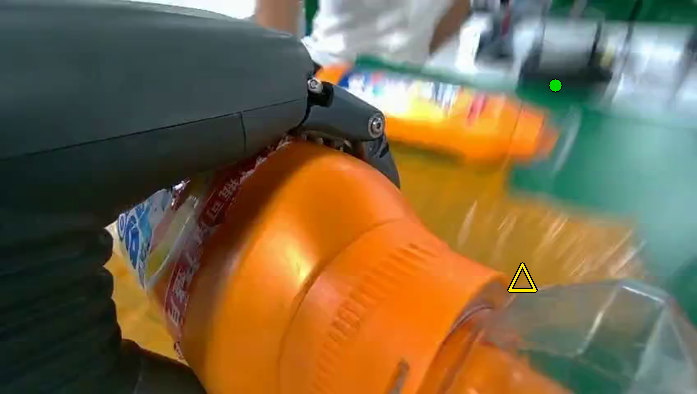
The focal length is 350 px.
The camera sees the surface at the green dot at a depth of 51.4 centimeters.
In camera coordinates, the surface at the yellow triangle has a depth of 26.1 centimeters.
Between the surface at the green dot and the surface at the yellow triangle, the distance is 37.9 centimeters.
